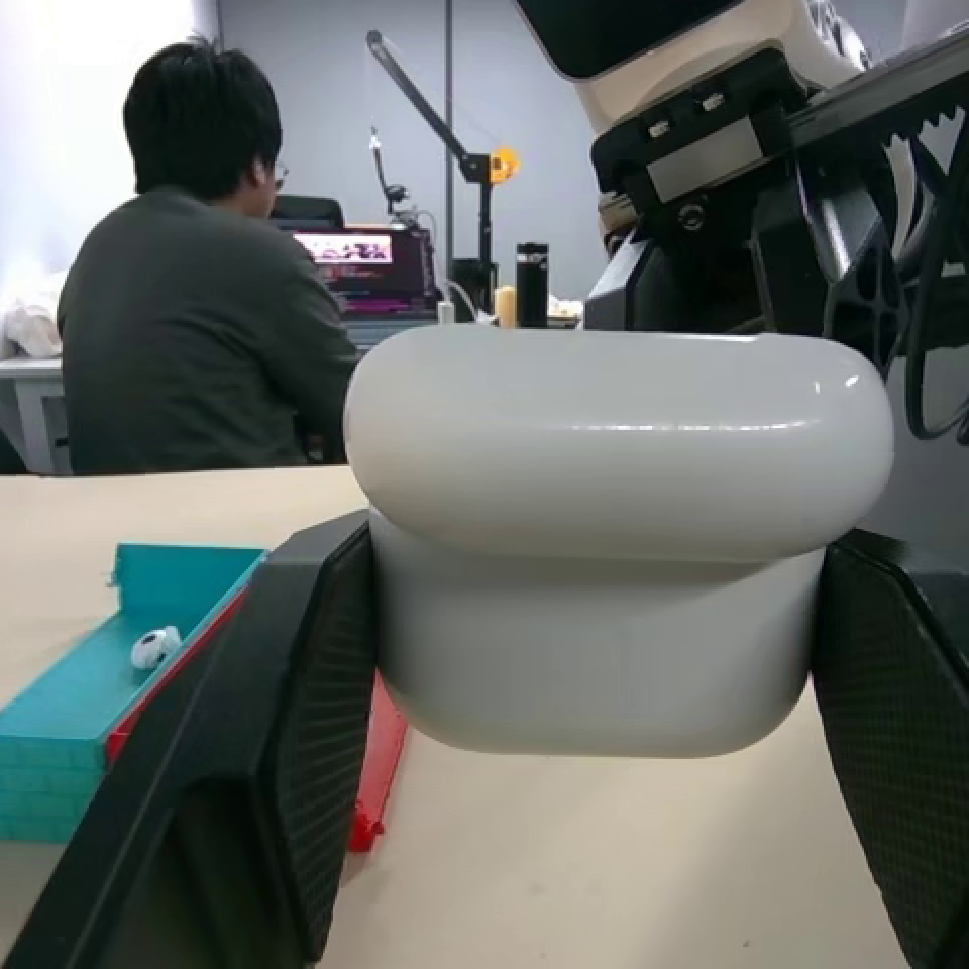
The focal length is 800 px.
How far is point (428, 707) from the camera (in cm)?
9.0
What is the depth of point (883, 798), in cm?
7.6
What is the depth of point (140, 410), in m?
0.91
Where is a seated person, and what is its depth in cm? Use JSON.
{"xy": [202, 324], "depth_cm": 90.4}
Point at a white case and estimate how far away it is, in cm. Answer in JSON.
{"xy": [622, 546], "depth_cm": 7.8}
